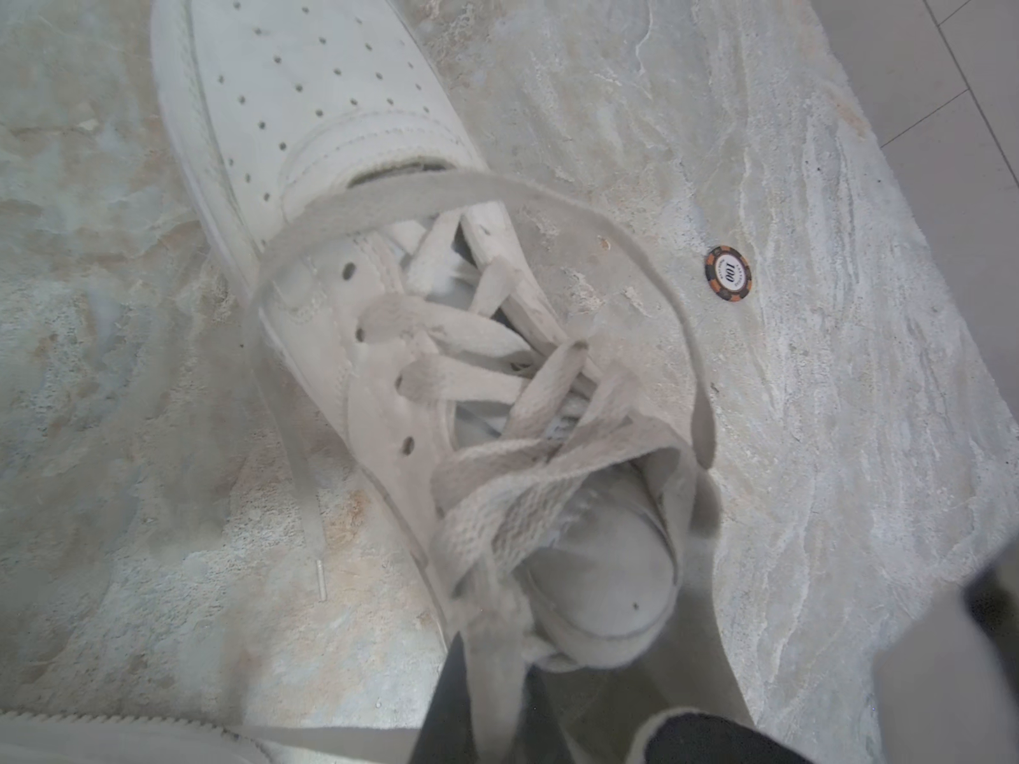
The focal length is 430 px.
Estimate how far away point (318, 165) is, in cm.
13.1
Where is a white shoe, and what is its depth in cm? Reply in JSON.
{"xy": [309, 139], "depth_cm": 13.3}
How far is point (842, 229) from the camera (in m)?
0.358
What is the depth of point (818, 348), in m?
0.324
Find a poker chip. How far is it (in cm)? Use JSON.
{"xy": [729, 274], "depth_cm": 30.6}
